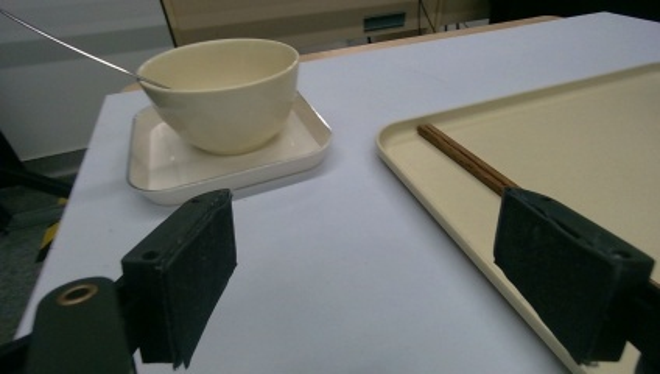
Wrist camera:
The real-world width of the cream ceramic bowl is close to 10 cm.
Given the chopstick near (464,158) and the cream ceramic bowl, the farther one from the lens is the cream ceramic bowl.
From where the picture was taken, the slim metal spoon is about 24 cm away.
